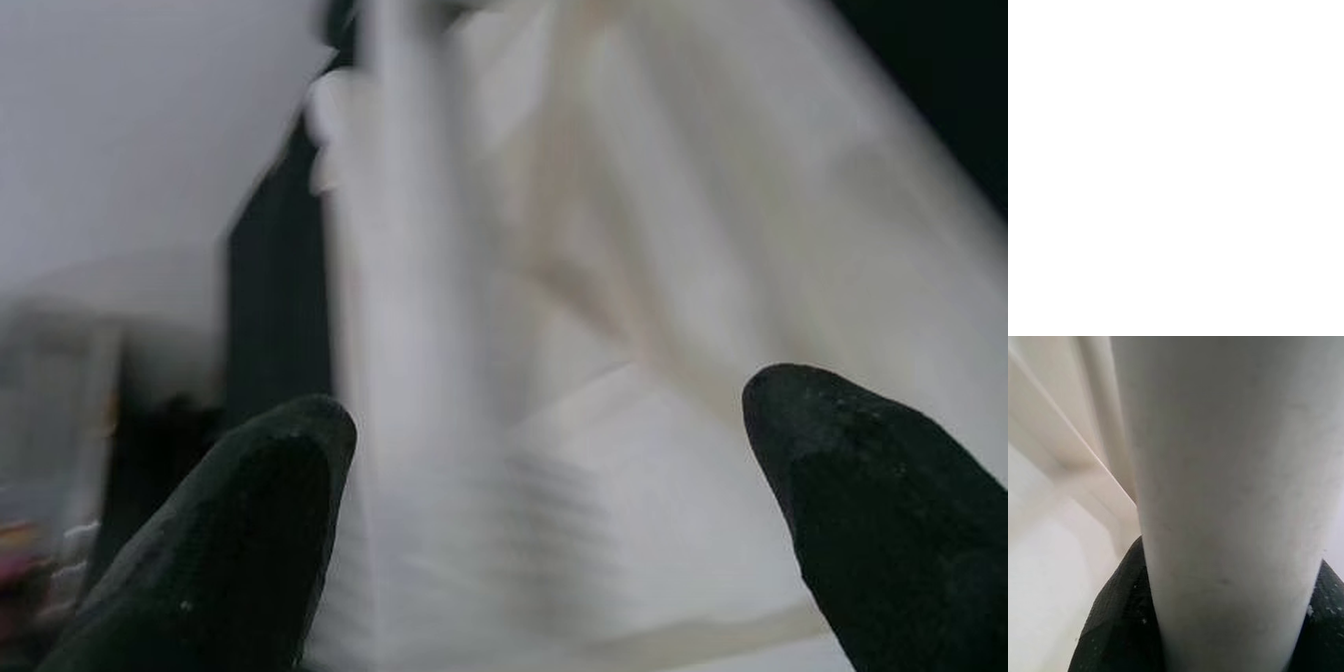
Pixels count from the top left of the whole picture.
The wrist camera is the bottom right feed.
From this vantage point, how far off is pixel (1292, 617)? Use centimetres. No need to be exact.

Around 5 cm

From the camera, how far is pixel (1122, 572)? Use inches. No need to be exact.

Around 3 in

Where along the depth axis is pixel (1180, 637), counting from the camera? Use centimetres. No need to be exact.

Around 6 cm

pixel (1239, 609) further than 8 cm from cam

No

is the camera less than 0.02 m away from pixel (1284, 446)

No

